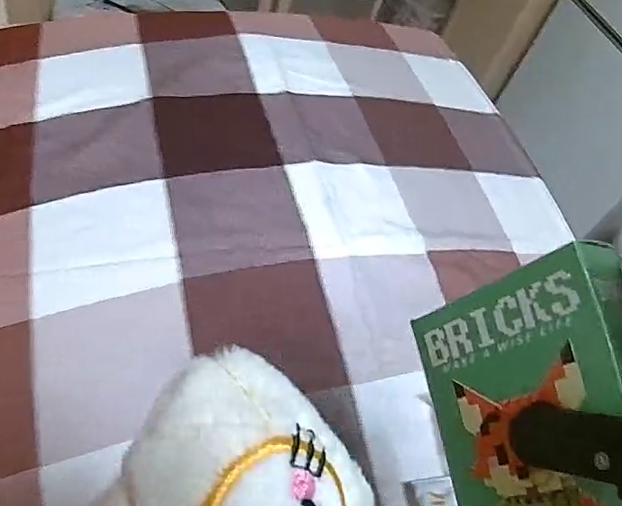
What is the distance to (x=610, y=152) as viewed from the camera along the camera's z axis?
1.13m

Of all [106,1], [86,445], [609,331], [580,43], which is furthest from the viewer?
[580,43]

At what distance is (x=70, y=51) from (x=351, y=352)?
358 mm

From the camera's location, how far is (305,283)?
0.36 m

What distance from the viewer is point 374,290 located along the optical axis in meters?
0.38

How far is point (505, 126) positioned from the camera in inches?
22.02

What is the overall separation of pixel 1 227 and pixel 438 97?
1.403 ft

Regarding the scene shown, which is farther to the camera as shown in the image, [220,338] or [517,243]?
[517,243]

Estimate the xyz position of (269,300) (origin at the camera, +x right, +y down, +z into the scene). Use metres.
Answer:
(-0.026, 0.030, 0.344)

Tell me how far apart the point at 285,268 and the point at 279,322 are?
41 millimetres

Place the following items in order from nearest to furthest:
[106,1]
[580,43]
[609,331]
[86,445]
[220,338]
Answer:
[609,331]
[86,445]
[220,338]
[106,1]
[580,43]

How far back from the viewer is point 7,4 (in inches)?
33.75

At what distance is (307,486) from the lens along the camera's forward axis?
97mm

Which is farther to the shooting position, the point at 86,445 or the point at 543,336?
the point at 86,445

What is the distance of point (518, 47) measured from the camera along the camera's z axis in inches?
52.17

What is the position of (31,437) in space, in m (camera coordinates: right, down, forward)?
(-0.147, 0.093, 0.252)

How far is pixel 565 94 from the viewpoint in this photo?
1218 mm

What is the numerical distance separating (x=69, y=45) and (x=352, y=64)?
270 mm

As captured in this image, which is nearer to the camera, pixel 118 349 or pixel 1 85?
pixel 118 349

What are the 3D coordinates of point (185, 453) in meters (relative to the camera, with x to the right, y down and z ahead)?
(-0.021, 0.034, 0.088)

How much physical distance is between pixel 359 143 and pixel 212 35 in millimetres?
183

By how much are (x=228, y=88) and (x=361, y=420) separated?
11.72 inches

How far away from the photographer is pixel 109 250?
333 mm
